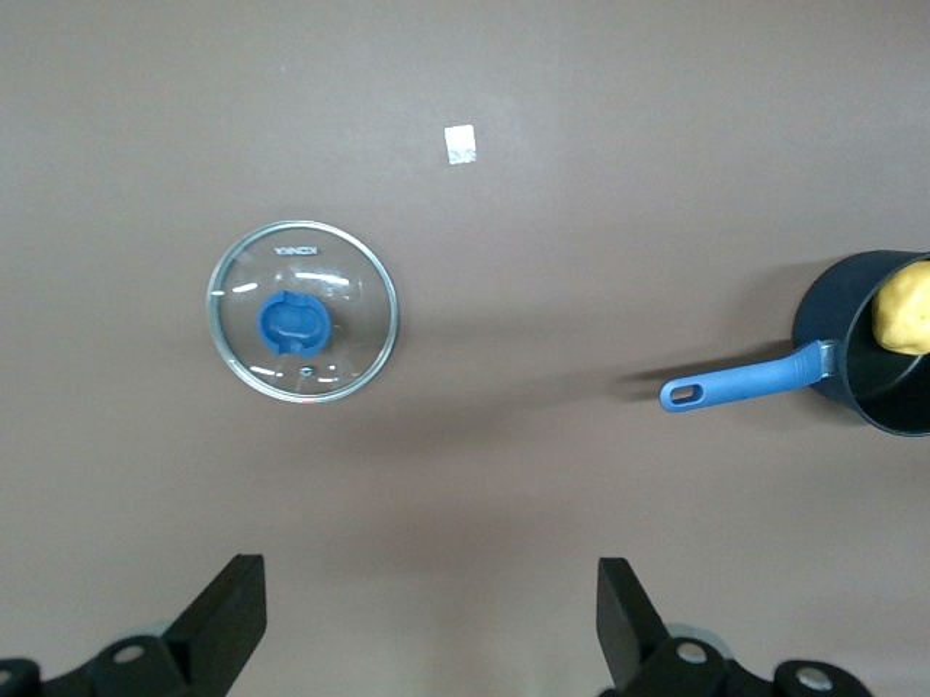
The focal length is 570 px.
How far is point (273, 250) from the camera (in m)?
0.502
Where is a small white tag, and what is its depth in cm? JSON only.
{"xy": [459, 144], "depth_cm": 49.6}
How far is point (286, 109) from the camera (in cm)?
47.8
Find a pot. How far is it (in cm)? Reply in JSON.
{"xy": [872, 363], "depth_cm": 54.4}
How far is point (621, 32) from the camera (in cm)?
48.6
